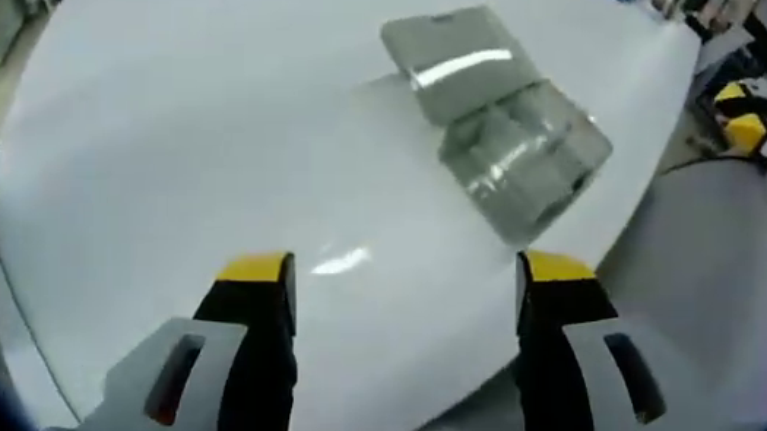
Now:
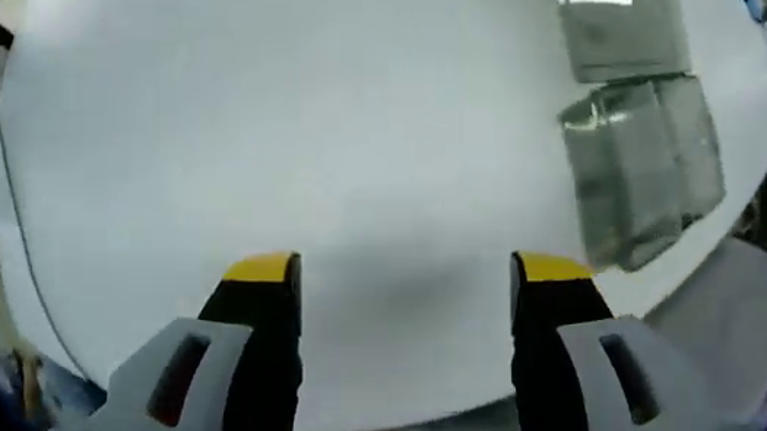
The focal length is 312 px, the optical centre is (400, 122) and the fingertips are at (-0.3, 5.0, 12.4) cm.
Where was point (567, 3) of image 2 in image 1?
[418, 87]
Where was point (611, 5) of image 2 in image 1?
[455, 71]
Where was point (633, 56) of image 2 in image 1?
[486, 95]
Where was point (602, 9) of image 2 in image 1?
[448, 77]
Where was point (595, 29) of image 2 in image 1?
[445, 91]
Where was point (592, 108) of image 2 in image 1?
[457, 141]
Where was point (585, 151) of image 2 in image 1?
[468, 171]
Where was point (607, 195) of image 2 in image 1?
[495, 193]
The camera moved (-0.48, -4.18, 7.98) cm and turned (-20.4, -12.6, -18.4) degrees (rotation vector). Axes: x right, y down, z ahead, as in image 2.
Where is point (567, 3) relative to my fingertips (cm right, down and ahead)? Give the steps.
Match in image 1: (418, 87)
Lens distortion: too large to triangulate
Estimated depth ≈ 16.4 cm
Right of the camera ≈ 10.5 cm
Down from the camera ≈ -7.4 cm
Offset = (right, down, depth) − fingertips = (10.5, -7.4, 16.4) − (-0.3, 5.0, 12.4) = (10.8, -12.4, 4.0) cm
Between the fingers? no
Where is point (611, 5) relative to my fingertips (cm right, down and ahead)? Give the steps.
Match in image 1: (455, 71)
Lens distortion: too large to triangulate
Estimated depth ≈ 17.4 cm
Right of the camera ≈ 15.2 cm
Down from the camera ≈ -8.5 cm
Offset = (right, down, depth) − fingertips = (15.2, -8.5, 17.4) − (-0.3, 5.0, 12.4) = (15.5, -13.5, 5.0) cm
Between the fingers? no
